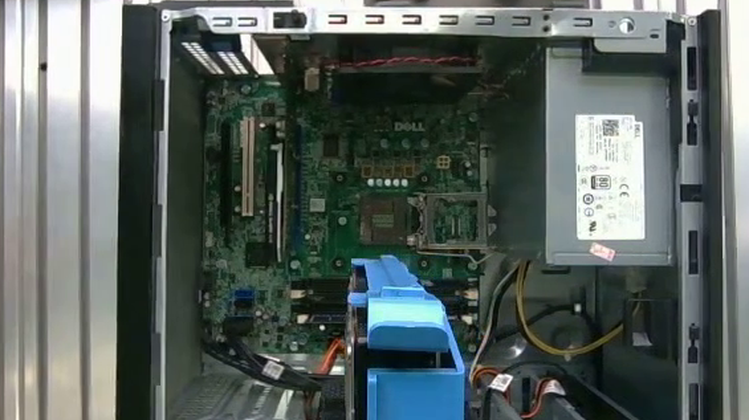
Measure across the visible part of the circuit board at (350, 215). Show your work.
Real span ≈ 24.4 cm
Edges: (205, 214), (486, 217)
Span in pixels = √((486 - 205)² + (217 - 214)²) = 281 px
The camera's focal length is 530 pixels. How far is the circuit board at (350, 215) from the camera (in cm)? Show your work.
Depth = focal length × real span / span in pixels = 530 × 24.4 / 281 = 46.0 cm
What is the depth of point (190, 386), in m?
0.428
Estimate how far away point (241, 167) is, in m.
0.463
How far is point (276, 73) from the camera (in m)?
0.458
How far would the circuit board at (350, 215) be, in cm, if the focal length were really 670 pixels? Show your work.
Depth = focal length × real span / span in pixels = 670 × 24.4 / 281 = 58.2 cm
